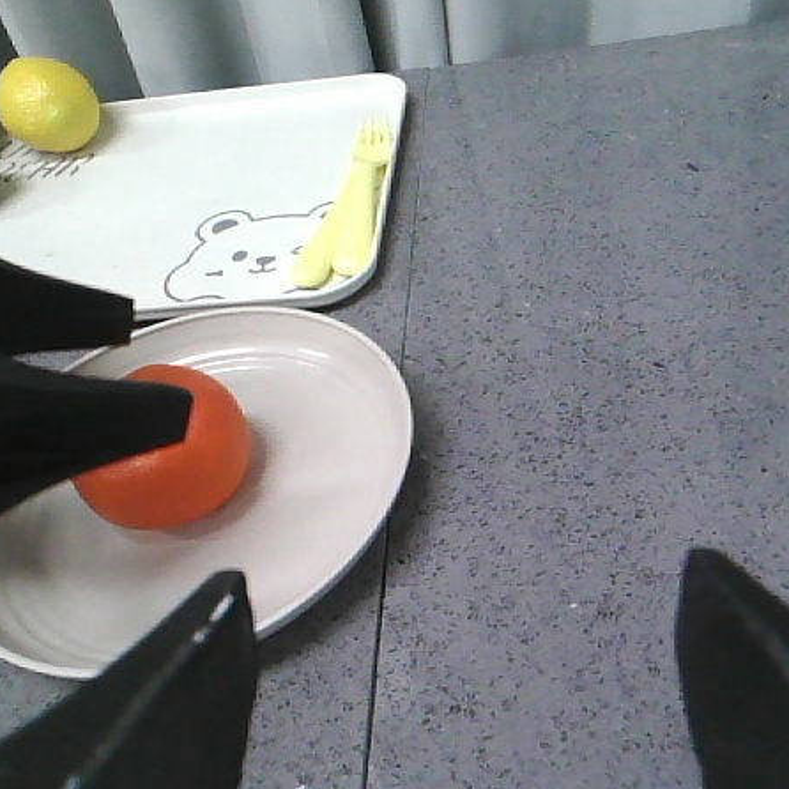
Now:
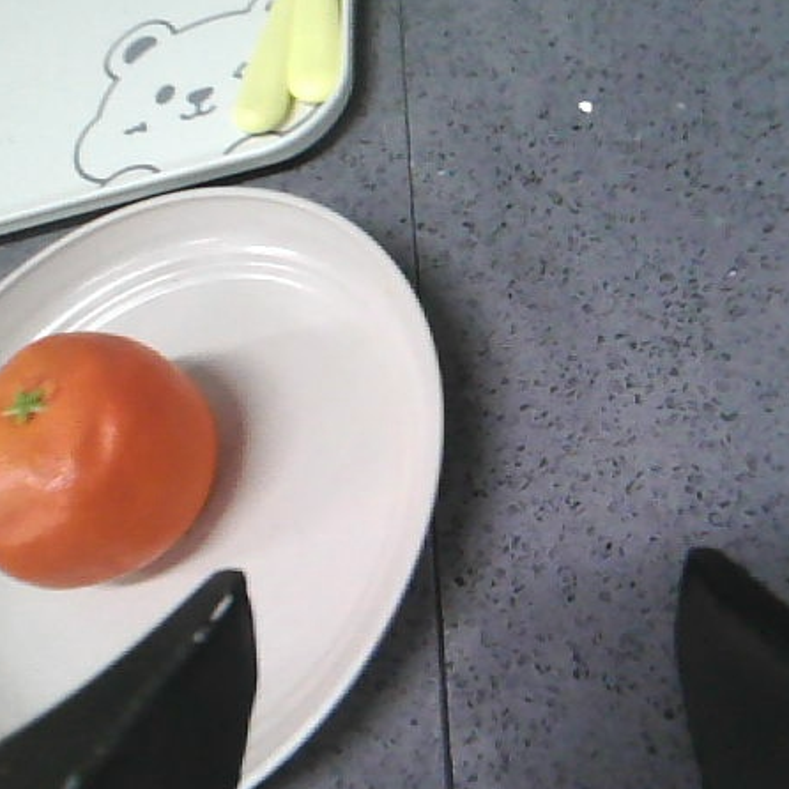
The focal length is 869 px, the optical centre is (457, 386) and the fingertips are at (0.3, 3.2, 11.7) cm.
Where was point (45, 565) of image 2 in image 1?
[122, 512]
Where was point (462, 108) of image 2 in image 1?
[446, 294]
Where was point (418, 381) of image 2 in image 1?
[395, 437]
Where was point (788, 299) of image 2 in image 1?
[634, 425]
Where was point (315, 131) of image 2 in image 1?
[347, 290]
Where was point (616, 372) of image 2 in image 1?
[523, 452]
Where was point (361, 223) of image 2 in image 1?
[376, 342]
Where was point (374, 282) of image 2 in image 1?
[374, 378]
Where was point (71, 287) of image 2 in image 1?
[157, 356]
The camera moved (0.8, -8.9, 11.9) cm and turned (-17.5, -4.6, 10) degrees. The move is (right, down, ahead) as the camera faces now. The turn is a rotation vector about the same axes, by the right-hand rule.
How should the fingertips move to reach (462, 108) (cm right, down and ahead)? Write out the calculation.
Same point in image 1: (446, 294)
Lens distortion: small
Corrected for the turn = (446, 294) rotated by (17.5, 4.6, -10) degrees = (476, 6)
Shift in y = 6 - 108 = -102 px
Pixels from centre = 6 - 386 = -380 px
Depth = (focal length * move down - pixels from centre * move ahead) / shift = (869 * (-8.9) - (-380) * 11.9) / (-102) = (-7734.1 - (-4522)) / (-102) = -3212.1 / (-102) = 31.5 cm
Right of the camera = (x - centre x) * depth / focal length = (462 - 457) * 31.5 / 869 = 0.2 cm
Down from the camera = (y - centre y) * depth / focal length = (108 - 386) * 31.5 / 869 = -10.1 cm
From the fingertips = (right, down, depth) - fingertips = (0.2, -10.1, 31.5) - (0.3, 3.2, 11.7) = (-0.1, -13.3, 19.8) cm
Is that point where the fingertips would close? no
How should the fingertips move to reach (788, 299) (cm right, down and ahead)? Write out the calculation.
Same point in image 1: (634, 425)
Lens distortion: small
Corrected for the turn = (634, 425) rotated by (17.5, 4.6, -10) degrees = (697, 113)
Shift in y = 113 - 299 = -186 px
Pixels from centre = 113 - 386 = -273 px
Depth = (focal length * move down - pixels from centre * move ahead) / shift = (869 * (-8.9) - (-273) * 11.9) / (-186) = (-7734.1 - (-3248.7)) / (-186) = -4485.4 / (-186) = 24.1 cm
Right of the camera = (x - centre x) * depth / focal length = (788 - 457) * 24.1 / 869 = 9.2 cm
Down from the camera = (y - centre y) * depth / focal length = (299 - 386) * 24.1 / 869 = -2.4 cm
From the fingertips = (right, down, depth) - fingertips = (9.2, -2.4, 24.1) - (0.3, 3.2, 11.7) = (8.9, -5.6, 12.4) cm
Is that point where the fingertips would close? no
